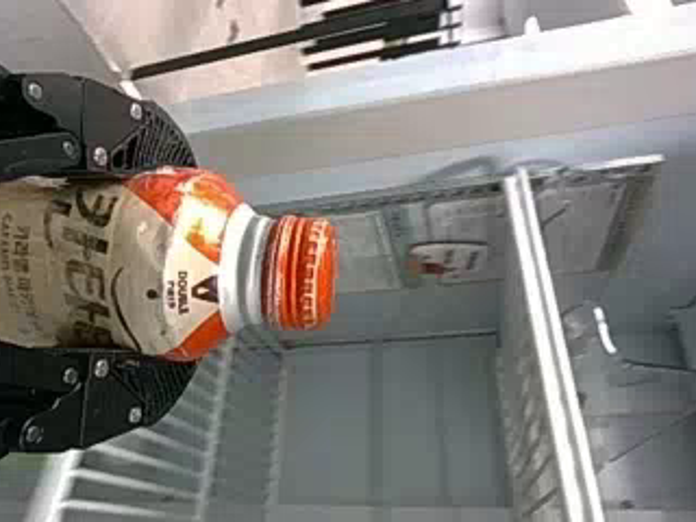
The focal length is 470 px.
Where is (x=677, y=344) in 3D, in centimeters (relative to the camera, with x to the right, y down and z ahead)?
(37.1, 9.4, 53.0)

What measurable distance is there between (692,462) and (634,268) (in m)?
0.223

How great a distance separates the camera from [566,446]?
0.215 metres

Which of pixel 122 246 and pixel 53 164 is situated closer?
pixel 53 164

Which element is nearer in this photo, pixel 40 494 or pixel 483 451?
pixel 40 494

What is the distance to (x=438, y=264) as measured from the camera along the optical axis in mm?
433

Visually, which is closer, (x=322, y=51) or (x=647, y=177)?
(x=647, y=177)

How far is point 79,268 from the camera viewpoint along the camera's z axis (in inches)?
5.52

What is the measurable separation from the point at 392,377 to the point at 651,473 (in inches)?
11.53

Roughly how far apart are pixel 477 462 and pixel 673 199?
0.346 m

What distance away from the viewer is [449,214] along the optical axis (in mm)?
376

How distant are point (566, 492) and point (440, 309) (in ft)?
1.063

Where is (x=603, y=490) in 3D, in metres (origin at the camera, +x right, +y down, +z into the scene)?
(0.268, 0.241, 0.493)

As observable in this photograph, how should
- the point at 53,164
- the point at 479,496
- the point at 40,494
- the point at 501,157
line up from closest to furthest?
the point at 53,164, the point at 40,494, the point at 501,157, the point at 479,496

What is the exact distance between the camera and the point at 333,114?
0.974ft

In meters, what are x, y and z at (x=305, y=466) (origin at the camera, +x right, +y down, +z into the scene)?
(-0.052, 0.249, 0.572)

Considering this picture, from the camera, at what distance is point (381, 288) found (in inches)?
19.19

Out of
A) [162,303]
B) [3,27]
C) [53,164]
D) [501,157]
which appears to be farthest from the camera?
[3,27]

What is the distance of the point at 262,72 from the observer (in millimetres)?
2034

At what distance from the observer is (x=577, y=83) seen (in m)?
0.275

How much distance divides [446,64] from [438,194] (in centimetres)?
9.5

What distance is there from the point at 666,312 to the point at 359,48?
242.7 centimetres

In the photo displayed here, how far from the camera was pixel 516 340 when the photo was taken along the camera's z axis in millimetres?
392
